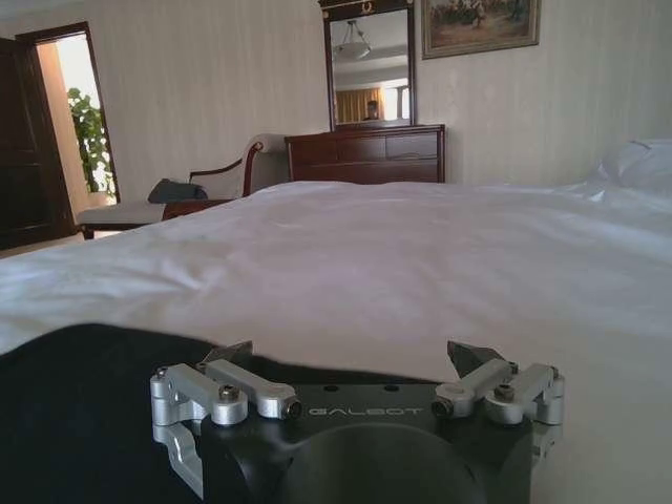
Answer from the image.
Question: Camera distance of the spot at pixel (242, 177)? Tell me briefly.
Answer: Approximately 297.4 centimeters.

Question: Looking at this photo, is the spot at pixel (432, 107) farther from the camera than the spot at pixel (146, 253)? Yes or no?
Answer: Yes.

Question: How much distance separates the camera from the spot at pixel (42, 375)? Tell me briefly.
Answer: Approximately 26.0 centimeters.

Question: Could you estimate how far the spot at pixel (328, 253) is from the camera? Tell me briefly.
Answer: The depth is 52.1 centimeters.

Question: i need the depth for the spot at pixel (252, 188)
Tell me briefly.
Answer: I'd say 299.0 centimeters.

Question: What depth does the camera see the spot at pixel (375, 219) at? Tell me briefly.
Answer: 70.8 centimeters from the camera.

